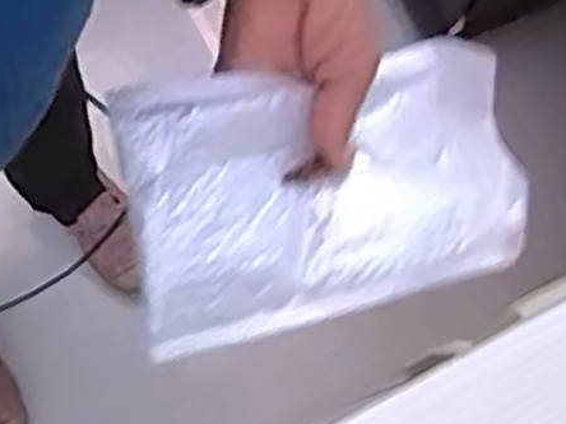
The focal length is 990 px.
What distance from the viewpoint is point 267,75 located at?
45.7 cm

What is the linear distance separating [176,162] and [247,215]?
45 millimetres

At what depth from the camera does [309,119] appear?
473 mm

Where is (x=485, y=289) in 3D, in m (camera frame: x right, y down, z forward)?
(0.320, 0.122, 1.601)

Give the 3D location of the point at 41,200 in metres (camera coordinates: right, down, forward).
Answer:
(-0.296, -0.015, 1.196)

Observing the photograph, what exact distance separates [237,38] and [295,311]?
0.435 ft

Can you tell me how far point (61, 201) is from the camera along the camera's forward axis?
1206 mm

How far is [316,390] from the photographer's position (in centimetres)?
170.6

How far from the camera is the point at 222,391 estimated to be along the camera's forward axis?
171.9 cm

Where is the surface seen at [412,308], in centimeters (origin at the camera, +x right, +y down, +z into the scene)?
(21.5, 16.0, 168.3)

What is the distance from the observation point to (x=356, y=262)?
1.570ft

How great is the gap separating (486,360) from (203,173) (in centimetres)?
15.0

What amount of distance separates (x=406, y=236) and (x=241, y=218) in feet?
0.271

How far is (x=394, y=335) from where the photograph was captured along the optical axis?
1693mm

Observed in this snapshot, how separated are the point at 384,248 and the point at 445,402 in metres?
0.117

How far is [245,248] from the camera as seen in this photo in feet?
1.527

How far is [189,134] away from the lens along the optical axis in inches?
17.67
